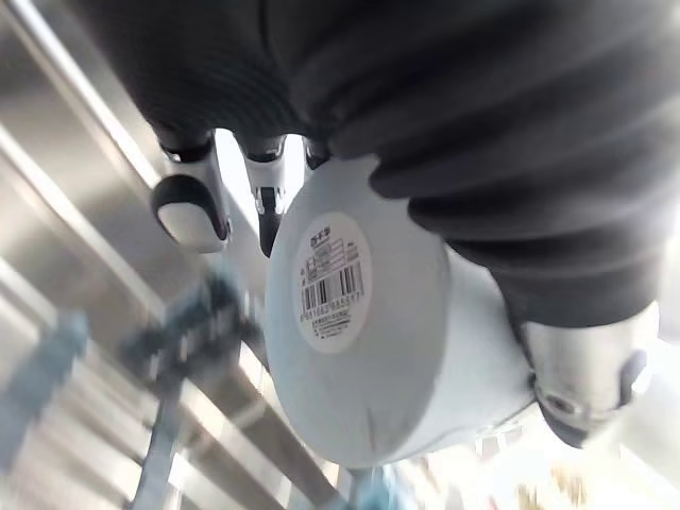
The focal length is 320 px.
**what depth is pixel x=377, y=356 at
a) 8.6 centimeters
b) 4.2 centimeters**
a

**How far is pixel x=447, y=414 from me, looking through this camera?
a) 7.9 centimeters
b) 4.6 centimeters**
a

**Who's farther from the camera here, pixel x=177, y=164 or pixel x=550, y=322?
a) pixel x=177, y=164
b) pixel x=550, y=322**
a

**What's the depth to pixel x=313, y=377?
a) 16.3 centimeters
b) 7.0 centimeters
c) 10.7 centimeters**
c

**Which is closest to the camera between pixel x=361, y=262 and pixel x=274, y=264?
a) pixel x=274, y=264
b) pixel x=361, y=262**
b

